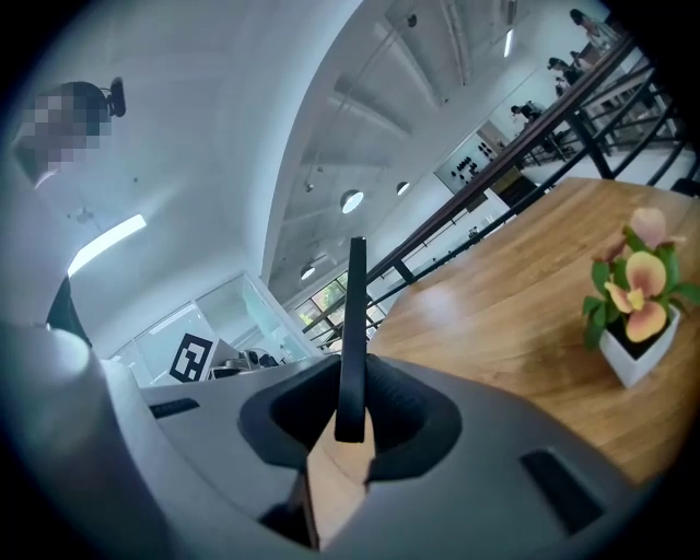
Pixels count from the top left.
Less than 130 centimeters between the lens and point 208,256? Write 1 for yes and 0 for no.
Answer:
0
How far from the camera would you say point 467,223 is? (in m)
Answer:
approx. 4.347 meters
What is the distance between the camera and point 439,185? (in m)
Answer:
approx. 4.694 meters
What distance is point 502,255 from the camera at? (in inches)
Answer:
approx. 15.7 inches
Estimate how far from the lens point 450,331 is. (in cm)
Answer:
approx. 35.2 centimeters
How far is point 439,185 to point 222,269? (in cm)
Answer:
approx. 621.6 centimeters
